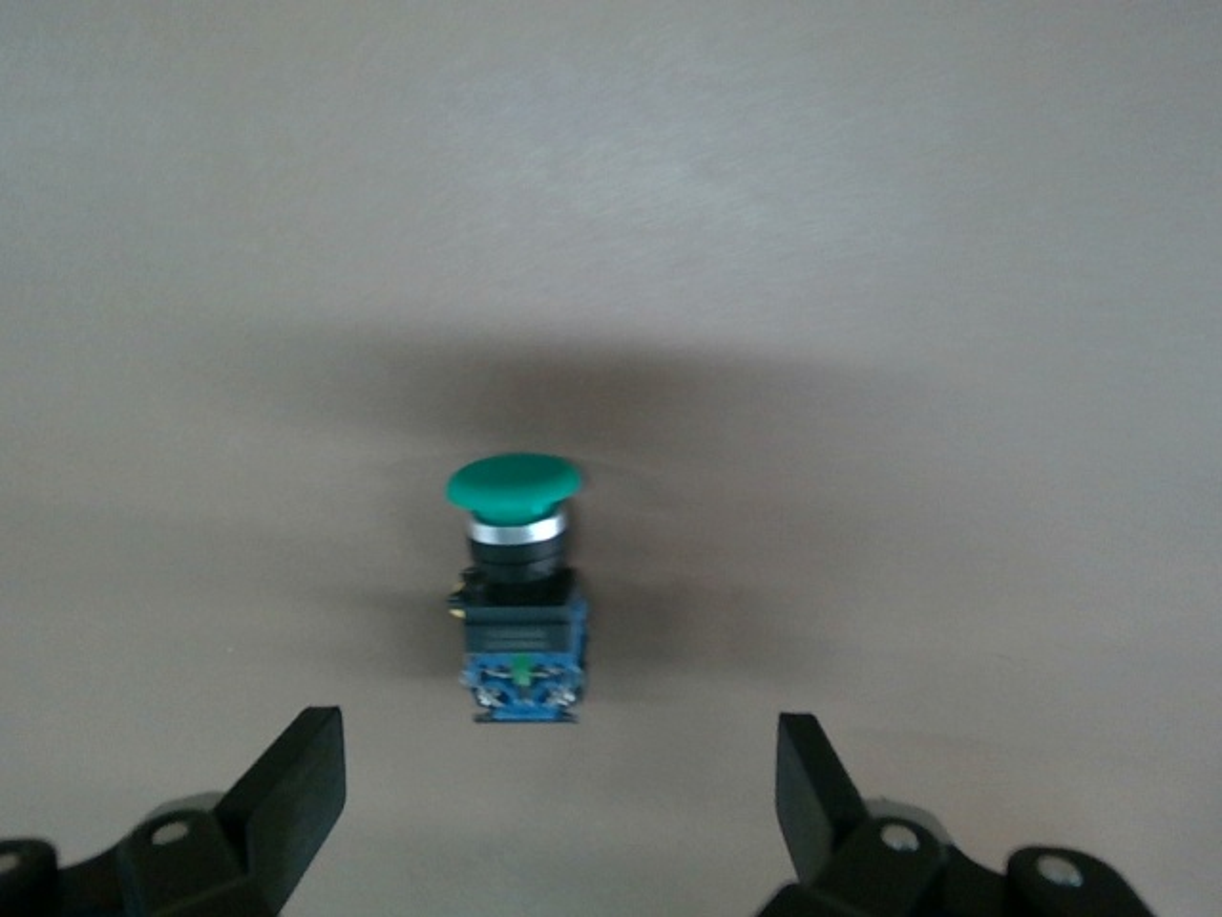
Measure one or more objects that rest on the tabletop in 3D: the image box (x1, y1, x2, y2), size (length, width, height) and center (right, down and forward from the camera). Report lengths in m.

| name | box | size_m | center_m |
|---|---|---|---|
| green push button switch | [447, 453, 580, 525] | [0.037, 0.016, 0.025] | [-0.028, 0.008, 0.224] |

